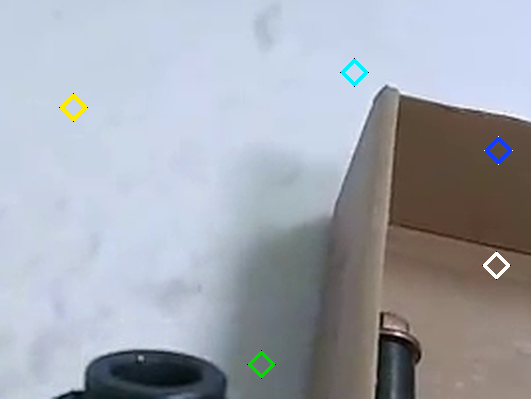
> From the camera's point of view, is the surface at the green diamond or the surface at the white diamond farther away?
The surface at the white diamond, I'd say.
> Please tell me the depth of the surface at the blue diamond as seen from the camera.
I'd say 27.7 cm.
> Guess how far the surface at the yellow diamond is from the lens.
Around 31.8 cm.
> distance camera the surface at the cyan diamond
Looks like 36.0 cm.
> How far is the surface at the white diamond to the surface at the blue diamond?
It comes to 4.4 cm.
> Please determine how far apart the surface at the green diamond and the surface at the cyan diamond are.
approx 14.7 cm
